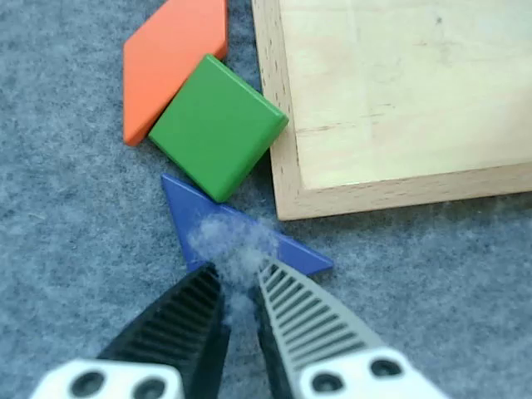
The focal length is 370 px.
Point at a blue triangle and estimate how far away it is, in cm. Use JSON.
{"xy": [191, 205], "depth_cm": 12.4}
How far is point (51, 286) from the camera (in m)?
0.131
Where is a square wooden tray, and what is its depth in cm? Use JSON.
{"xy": [405, 95], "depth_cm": 13.0}
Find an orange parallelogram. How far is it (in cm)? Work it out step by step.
Pixel: (187, 29)
Edges: (135, 31), (184, 80)
Span in the image = √((184 − 135)² + (80 − 31)²) = 69 px
Real span ≈ 2.5 cm
Depth = focal length × real span ÷ span in the image = 370 × 2.5 ÷ 69 = 13.4 cm
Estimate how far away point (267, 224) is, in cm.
13.0
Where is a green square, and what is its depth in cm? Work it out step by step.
Pixel: (219, 125)
Edges: (183, 168), (250, 86)
Span in the image = √((250 − 183)² + (168 − 86)²) = 106 px
Real span ≈ 3.4 cm
Depth = focal length × real span ÷ span in the image = 370 × 3.4 ÷ 106 = 11.9 cm
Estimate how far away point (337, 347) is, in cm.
7.6
